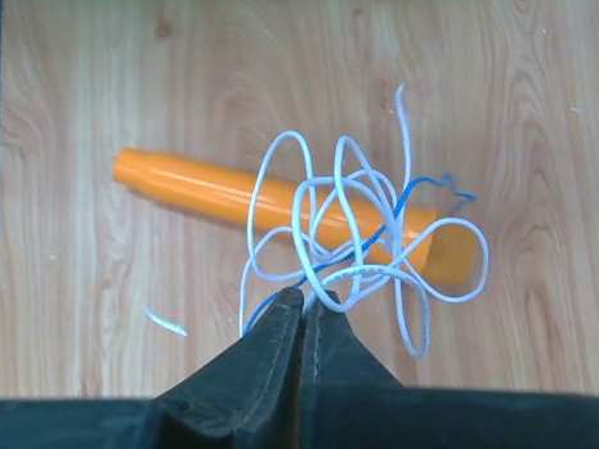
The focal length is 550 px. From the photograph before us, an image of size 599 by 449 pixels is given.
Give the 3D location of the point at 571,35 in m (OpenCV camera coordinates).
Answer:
(0.204, -0.142, 0.407)

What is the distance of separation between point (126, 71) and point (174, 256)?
0.455 feet

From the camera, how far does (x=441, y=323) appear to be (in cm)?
36.3

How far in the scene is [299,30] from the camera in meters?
0.407

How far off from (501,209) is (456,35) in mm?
134

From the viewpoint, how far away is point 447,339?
360 mm

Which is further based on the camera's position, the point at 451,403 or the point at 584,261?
the point at 584,261

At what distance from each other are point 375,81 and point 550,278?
0.184m

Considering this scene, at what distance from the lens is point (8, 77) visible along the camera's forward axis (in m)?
0.398

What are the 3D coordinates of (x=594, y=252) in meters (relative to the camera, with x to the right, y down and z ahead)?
(0.205, 0.020, 0.373)

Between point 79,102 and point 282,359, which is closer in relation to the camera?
point 282,359

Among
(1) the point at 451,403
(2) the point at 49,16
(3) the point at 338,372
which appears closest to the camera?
(1) the point at 451,403

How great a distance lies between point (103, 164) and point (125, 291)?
0.090 meters

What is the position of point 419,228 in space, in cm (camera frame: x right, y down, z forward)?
(7.5, 0.3, 34.2)

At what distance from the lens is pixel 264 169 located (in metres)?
0.376

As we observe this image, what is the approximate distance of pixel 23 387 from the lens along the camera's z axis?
13.94 inches

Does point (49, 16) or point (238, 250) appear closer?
point (238, 250)

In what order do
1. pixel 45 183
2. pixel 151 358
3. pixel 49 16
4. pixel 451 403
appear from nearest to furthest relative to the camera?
pixel 451 403, pixel 151 358, pixel 45 183, pixel 49 16

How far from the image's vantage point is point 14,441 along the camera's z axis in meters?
0.033

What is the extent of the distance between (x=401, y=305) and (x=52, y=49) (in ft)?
0.998

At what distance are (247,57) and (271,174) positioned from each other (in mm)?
89

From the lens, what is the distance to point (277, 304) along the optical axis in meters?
0.130

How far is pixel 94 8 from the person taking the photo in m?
0.410
